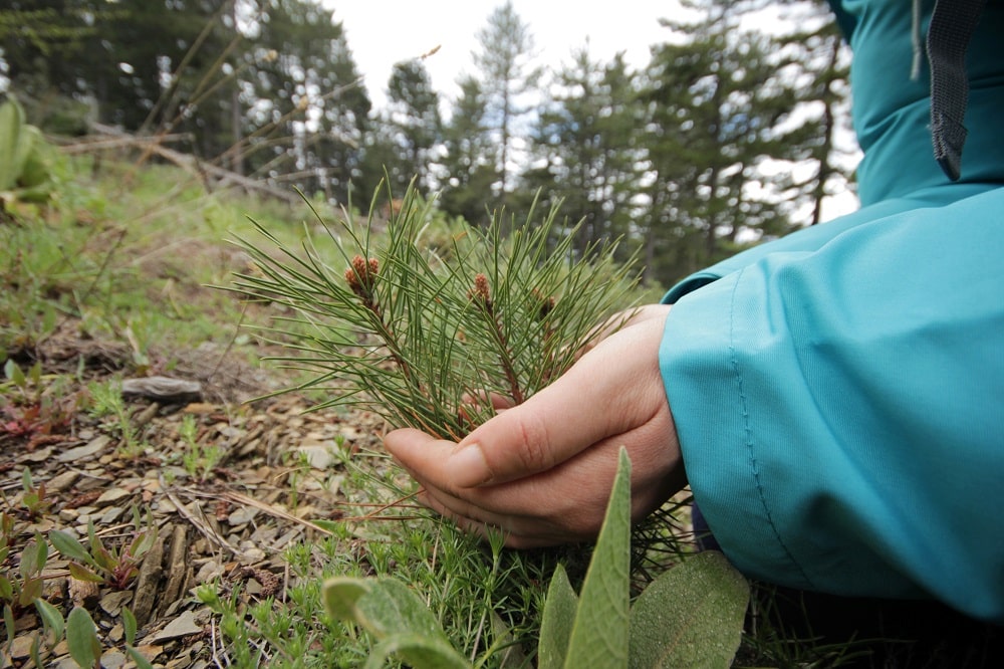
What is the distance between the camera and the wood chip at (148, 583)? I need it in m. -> 0.295 m.
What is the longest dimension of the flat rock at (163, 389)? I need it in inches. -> 2.6 in.
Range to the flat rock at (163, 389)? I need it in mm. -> 464 mm.
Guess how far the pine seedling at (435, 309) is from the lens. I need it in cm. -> 31.3 cm.
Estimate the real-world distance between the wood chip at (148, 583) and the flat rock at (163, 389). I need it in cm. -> 21.3 cm.
